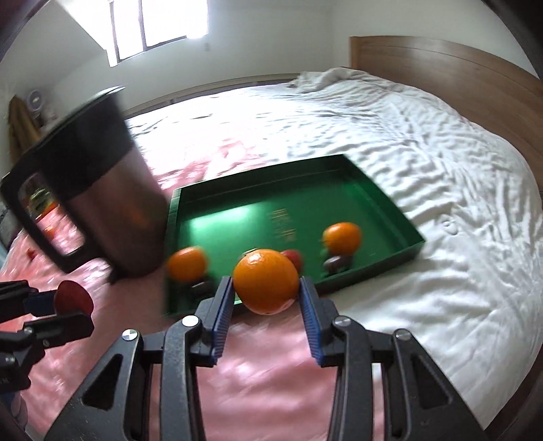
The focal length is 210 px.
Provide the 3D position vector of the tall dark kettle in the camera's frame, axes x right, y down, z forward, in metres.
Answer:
(-0.172, -0.062, 0.145)
